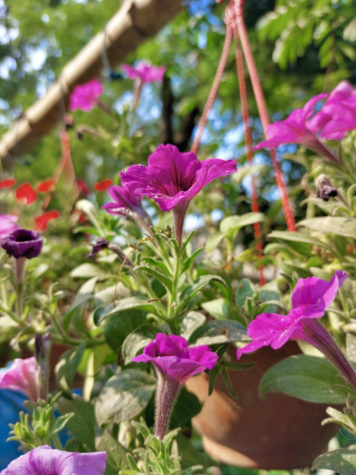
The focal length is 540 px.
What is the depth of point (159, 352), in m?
0.333
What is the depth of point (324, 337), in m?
0.341
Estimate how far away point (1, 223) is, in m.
0.483
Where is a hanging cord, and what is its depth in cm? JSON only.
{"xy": [247, 138], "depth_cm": 58.8}
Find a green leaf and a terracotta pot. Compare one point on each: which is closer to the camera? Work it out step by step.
Green leaf: pixel (305, 380), depth ≈ 36.0 cm
Terracotta pot: pixel (258, 418), depth ≈ 43.8 cm
Depths: 36.0 < 43.8
Answer: green leaf
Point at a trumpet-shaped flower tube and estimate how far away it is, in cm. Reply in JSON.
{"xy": [174, 179], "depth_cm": 34.6}
